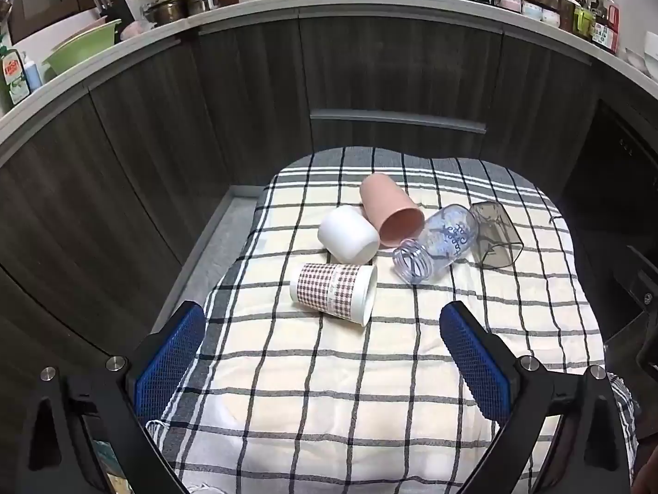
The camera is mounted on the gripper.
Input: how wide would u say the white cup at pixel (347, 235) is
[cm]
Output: 8.3 centimetres.
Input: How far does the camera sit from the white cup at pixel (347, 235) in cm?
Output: 36.0 centimetres.
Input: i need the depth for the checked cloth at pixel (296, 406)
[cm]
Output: 26.4 centimetres.
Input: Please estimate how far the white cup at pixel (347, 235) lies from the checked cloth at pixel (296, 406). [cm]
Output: 21.7 centimetres.
